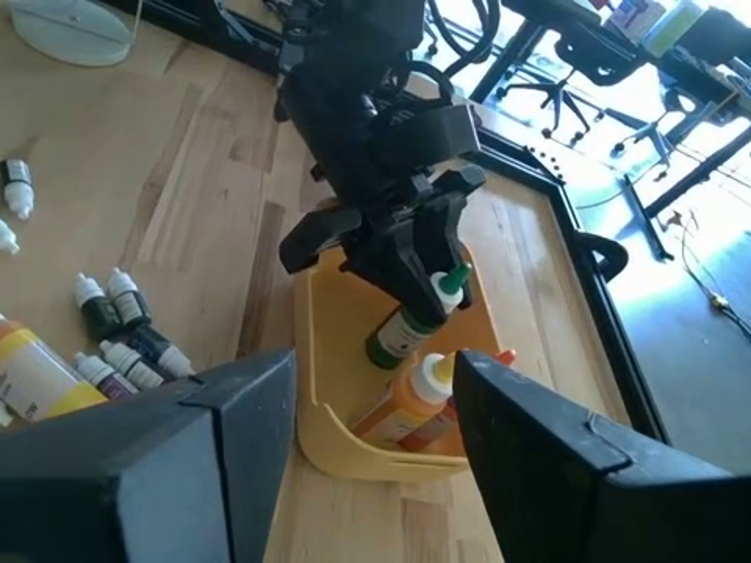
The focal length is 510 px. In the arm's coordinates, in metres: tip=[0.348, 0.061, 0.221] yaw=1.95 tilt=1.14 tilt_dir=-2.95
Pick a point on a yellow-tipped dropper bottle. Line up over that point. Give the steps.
Yellow-tipped dropper bottle: at (19, 368)
Where the gripper would land: below the picture
Offset right in the picture ≈ -0.114 m
Offset up in the picture ≈ 0.089 m
Picture right, in the arm's axes = (cos(yaw), sin(yaw)) = (cos(1.95), sin(1.95)) = (-0.370, 0.929)
Picture up, in the arm's axes = (-sin(yaw), cos(yaw)) = (-0.929, -0.370)
Move = offset right · picture right + offset up · picture up = -0.114 · (-0.370, 0.929) + 0.089 · (-0.929, -0.370) = (-0.041, -0.139) m
New position = tip + move = (0.348, 0.061) + (-0.041, -0.139) = (0.307, -0.078) m
Distance to move = √((-0.041)² + (-0.139)²) = 0.145 m
Lined up to begin with (within 0.02 m)? 0.145 ≥ 0.02, so no
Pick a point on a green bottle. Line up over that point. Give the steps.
Green bottle: at (402, 333)
Where the gripper would land: below the picture
Offset right in the picture ≈ 0.118 m
Offset up in the picture ≈ 0.168 m
Picture right, in the arm's axes = (cos(yaw), sin(yaw)) = (cos(1.95), sin(1.95)) = (-0.370, 0.929)
Picture up, in the arm's axes = (-sin(yaw), cos(yaw)) = (-0.929, -0.370)
Move = offset right · picture right + offset up · picture up = 0.118 · (-0.370, 0.929) + 0.168 · (-0.929, -0.370) = (-0.200, 0.047) m
New position = tip + move = (0.348, 0.061) + (-0.200, 0.047) = (0.148, 0.108) m
Distance to move = √((-0.200)² + 0.047²) = 0.205 m
Lined up to begin with (within 0.02 m)? 0.205 ≥ 0.02, so no
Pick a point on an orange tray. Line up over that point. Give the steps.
Orange tray: at (343, 305)
Where the gripper would land: below the picture
Offset right in the picture ≈ 0.088 m
Offset up in the picture ≈ 0.220 m
Picture right, in the arm's axes = (cos(yaw), sin(yaw)) = (cos(1.95), sin(1.95)) = (-0.370, 0.929)
Picture up, in the arm's axes = (-sin(yaw), cos(yaw)) = (-0.929, -0.370)
Move = offset right · picture right + offset up · picture up = 0.088 · (-0.370, 0.929) + 0.220 · (-0.929, -0.370) = (-0.237, 0.000) m
New position = tip + move = (0.348, 0.061) + (-0.237, 0.000) = (0.111, 0.061) m
Distance to move = √((-0.237)² + 0.000²) = 0.237 m
Lined up to begin with (within 0.02 m)? 0.237 ≥ 0.02, so no
